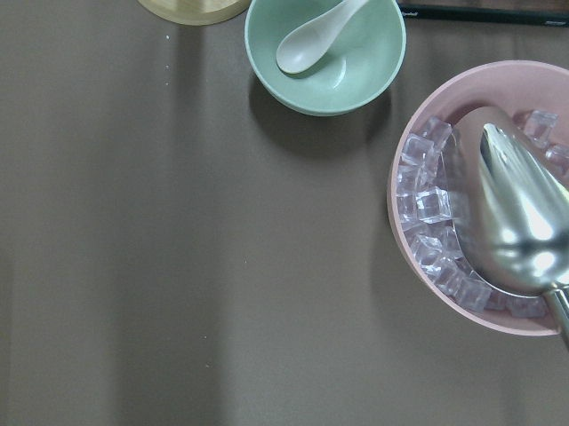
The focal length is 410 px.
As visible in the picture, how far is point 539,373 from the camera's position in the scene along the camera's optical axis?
0.369 meters

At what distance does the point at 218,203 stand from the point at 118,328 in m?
0.140

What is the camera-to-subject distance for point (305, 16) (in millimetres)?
385

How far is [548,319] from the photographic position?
11.68 inches

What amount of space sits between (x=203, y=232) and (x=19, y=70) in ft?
0.762

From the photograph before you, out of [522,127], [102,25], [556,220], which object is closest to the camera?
[556,220]

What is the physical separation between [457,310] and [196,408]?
23.3 cm

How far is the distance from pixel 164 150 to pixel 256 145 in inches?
3.37

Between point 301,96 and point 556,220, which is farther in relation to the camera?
point 301,96

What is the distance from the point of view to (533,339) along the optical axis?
1.222 feet

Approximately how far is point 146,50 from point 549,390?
487mm

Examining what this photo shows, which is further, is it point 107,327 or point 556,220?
point 107,327

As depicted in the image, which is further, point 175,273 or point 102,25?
point 102,25

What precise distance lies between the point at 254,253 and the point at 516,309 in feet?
0.708

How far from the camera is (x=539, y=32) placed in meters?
0.410

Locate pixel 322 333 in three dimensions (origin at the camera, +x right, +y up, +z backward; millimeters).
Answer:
(33, -109, -366)

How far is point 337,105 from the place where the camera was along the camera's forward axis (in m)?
0.373

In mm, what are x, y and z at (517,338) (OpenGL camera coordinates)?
(211, -115, -372)

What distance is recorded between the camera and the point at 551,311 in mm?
280

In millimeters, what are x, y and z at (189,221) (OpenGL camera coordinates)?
(-87, -9, -374)

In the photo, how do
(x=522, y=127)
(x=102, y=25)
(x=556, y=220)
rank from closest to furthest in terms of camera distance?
(x=556, y=220), (x=522, y=127), (x=102, y=25)

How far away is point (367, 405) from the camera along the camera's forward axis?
0.361 m

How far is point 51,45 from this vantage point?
38.8 cm
